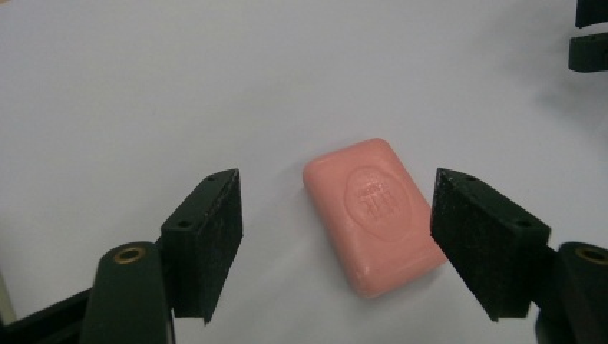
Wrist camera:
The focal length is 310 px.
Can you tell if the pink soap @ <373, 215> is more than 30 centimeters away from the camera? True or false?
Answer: false
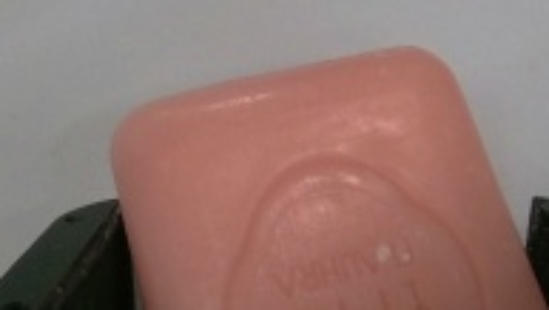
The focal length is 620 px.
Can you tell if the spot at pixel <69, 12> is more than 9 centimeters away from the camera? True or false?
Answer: true
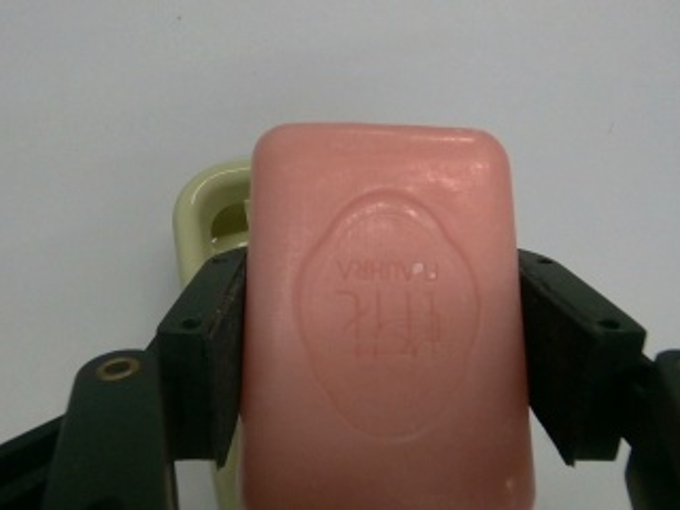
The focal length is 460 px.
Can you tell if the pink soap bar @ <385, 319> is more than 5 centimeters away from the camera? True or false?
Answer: true
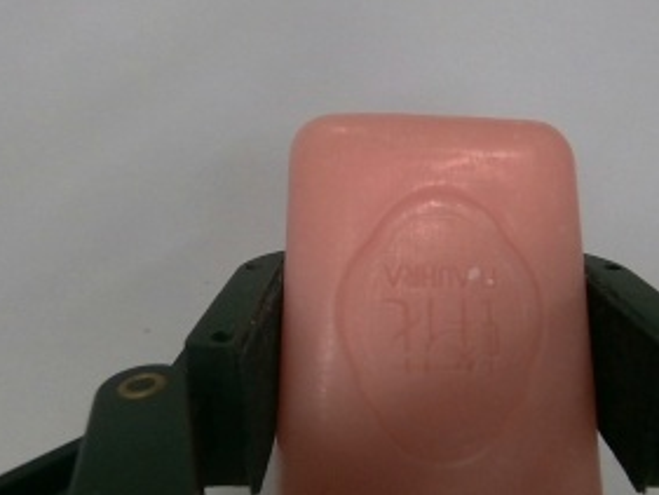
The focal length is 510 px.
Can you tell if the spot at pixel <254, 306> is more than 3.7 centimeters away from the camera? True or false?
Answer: true
